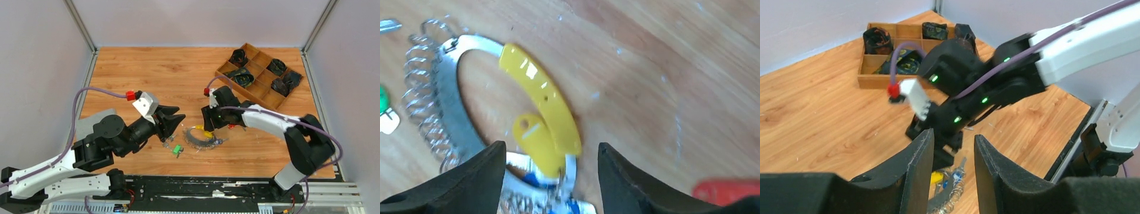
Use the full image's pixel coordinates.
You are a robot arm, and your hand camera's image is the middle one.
side-to-side offset of the red tag seen at (x=736, y=192) from fingertips
Write numbers in words.
right eleven centimetres
The yellow tag seen at (x=532, y=144) sits on which side of the fingers, left or right?
left
Give the along-axis distance from the fingertip plane to the yellow tag seen at (x=532, y=144). Write numbers in words.
two centimetres
